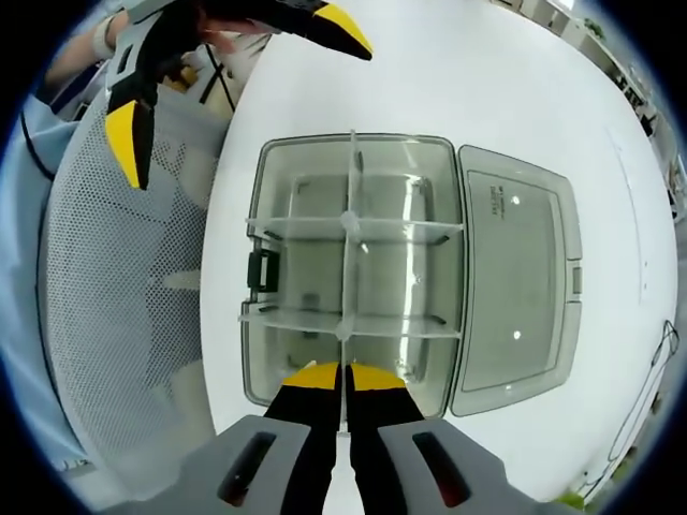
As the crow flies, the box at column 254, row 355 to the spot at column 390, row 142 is 6 inches.
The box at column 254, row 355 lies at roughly 5 inches from the camera.
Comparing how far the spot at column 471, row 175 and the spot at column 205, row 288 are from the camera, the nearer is the spot at column 471, row 175.
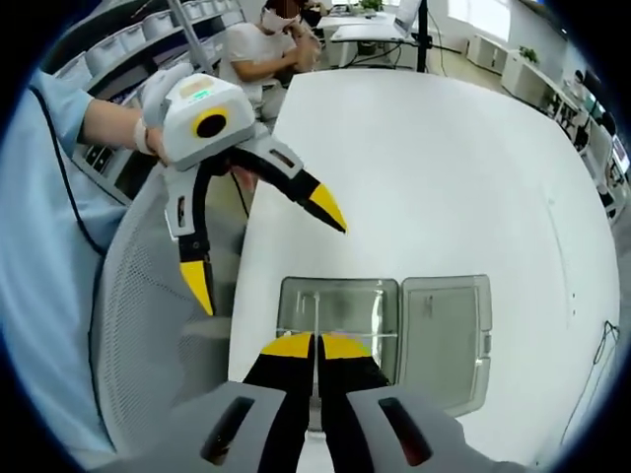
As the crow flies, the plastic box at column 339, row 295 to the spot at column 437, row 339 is 5 inches.
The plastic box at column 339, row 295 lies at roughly 9 inches from the camera.
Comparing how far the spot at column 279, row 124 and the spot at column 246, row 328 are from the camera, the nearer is the spot at column 246, row 328.
